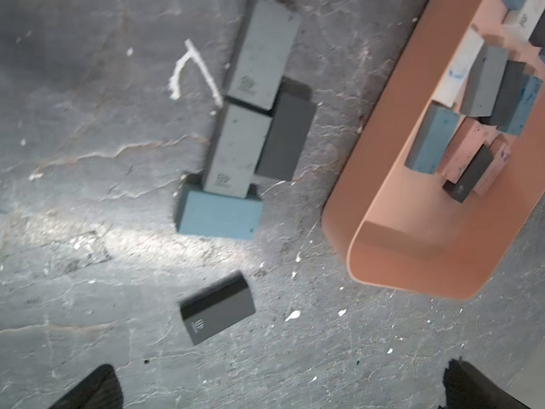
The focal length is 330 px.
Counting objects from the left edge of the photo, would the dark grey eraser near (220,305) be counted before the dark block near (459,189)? yes
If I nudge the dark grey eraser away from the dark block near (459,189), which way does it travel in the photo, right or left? left
